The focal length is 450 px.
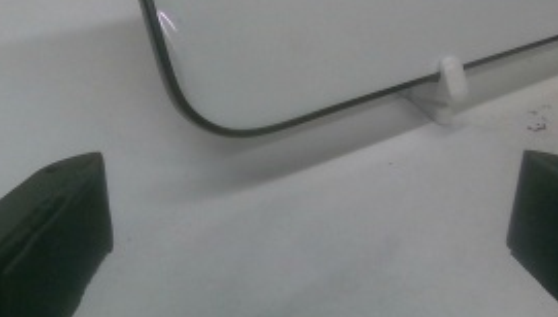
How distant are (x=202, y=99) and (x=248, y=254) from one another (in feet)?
0.205

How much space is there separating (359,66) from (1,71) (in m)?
0.191

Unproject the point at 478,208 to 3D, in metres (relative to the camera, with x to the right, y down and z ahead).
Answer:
(0.089, 0.022, 0.202)

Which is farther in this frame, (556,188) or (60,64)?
(60,64)

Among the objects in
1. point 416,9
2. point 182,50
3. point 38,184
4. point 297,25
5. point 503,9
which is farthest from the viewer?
point 503,9

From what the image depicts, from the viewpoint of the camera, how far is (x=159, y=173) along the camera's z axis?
0.651 ft

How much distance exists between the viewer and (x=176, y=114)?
0.744 ft

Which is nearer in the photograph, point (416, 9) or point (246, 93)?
point (246, 93)

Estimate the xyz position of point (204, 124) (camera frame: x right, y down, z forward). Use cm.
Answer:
(-2.9, -1.3, 17.4)

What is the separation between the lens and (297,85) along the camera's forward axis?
19.0 cm

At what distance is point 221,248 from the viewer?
0.176 metres

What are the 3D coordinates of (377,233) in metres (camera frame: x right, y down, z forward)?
(0.041, 0.031, 0.187)

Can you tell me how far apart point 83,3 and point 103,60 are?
2.78 inches

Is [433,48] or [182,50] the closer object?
[182,50]

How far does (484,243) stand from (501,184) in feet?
0.129

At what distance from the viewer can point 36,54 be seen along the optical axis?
9.82 inches

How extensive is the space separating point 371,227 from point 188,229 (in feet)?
0.248

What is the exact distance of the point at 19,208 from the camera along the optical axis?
6.9cm

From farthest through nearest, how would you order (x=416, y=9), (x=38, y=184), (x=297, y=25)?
(x=416, y=9)
(x=297, y=25)
(x=38, y=184)

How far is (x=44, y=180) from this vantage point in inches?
3.08

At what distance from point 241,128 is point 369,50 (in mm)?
72

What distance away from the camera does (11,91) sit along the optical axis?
0.743 ft

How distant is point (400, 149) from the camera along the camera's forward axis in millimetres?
223
